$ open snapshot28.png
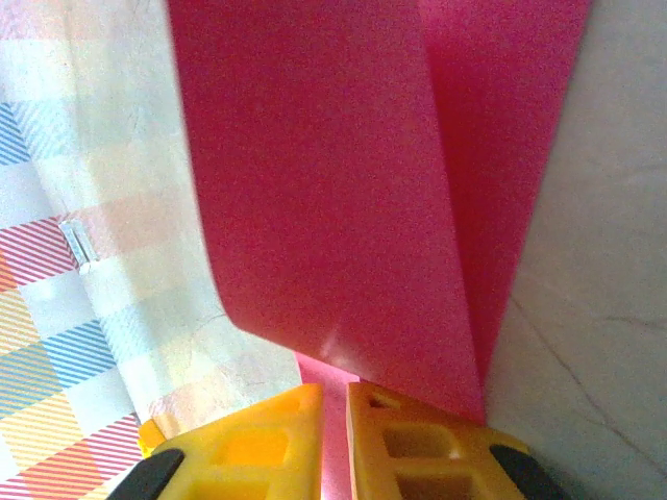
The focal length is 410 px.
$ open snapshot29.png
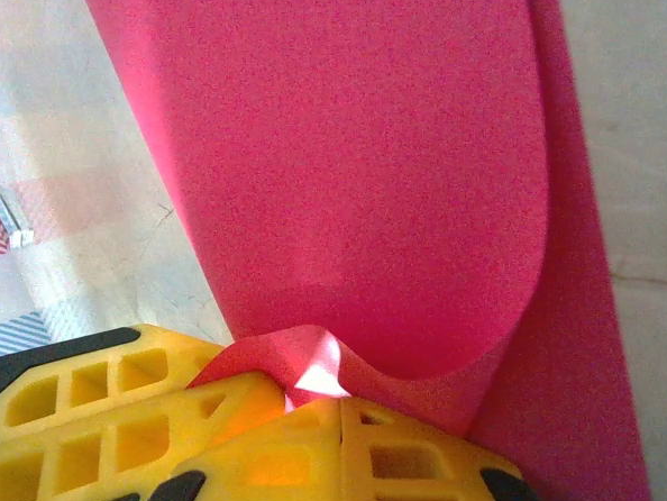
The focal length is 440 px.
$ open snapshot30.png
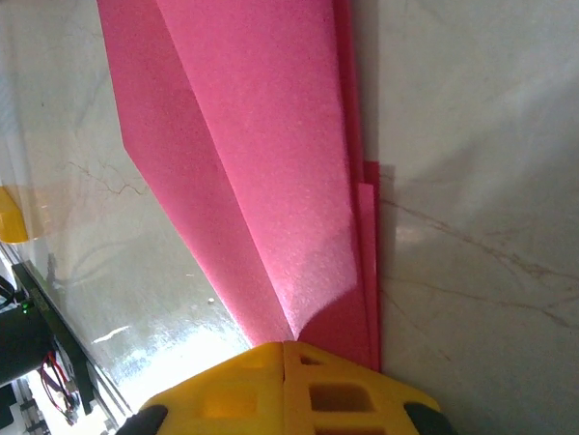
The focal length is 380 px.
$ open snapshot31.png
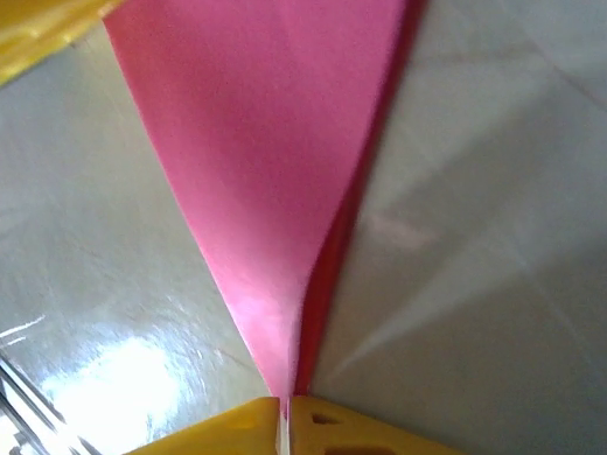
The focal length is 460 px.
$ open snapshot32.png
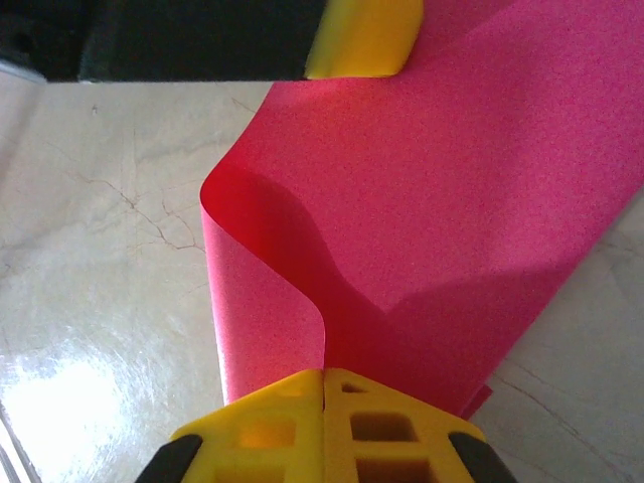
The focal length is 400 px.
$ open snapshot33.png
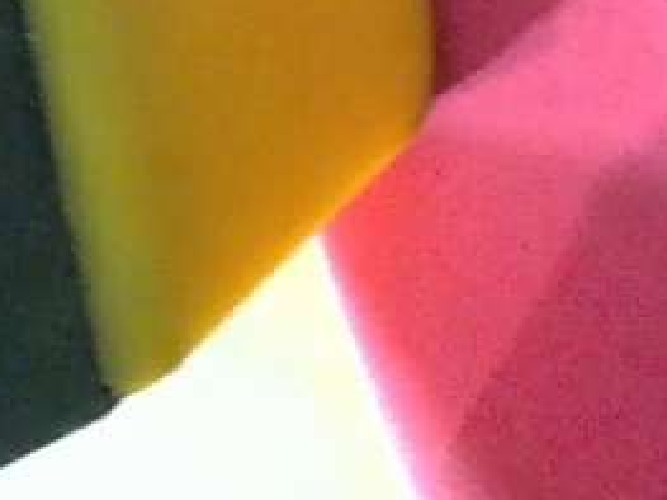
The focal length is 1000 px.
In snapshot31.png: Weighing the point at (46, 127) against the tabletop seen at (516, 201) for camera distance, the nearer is the tabletop seen at (516, 201).
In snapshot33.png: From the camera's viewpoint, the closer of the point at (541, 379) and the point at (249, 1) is the point at (249, 1).
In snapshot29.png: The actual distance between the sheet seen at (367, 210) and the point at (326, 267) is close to 0.6 inches.
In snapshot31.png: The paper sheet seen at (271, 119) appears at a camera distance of 2.9 inches.
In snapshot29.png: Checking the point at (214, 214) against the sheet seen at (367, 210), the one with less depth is the sheet seen at (367, 210).
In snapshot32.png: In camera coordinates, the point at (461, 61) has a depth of 3.5 inches.
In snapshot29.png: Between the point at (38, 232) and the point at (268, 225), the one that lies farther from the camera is the point at (38, 232).
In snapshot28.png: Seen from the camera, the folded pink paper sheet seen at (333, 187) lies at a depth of 3.0 inches.
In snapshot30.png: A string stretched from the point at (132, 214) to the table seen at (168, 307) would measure 1.5 inches.
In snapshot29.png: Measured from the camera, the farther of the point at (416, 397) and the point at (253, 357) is the point at (253, 357).
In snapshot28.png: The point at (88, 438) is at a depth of 25.7 inches.
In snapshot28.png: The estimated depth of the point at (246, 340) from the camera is 5.6 inches.
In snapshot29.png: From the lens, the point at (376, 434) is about 2.9 inches away.
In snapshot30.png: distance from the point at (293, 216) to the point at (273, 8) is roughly 1.5 inches
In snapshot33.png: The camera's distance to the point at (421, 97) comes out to 3.4 inches.
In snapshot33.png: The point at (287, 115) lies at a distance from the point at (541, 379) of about 1.4 inches.
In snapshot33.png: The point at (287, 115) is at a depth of 2.8 inches.
